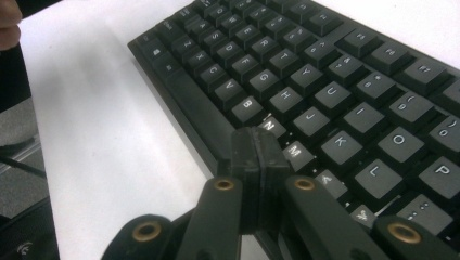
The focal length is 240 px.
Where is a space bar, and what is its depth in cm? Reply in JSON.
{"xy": [213, 127], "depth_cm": 13.2}
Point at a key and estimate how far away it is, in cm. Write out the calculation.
Location: (425, 74)
Edge pixels: (413, 63), (434, 88)
Size in pixels = sqrt((434 - 413)^2 + (88 - 63)^2) = 33 px
Physical size: about 1.6 cm
Depth = focal length * physical size / size in pixels = 240 * 1.6 / 33 = 11.6 cm
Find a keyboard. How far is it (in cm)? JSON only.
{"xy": [270, 64], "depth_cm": 14.4}
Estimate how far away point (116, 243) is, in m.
0.049
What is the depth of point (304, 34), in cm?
14.8
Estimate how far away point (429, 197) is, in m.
0.092
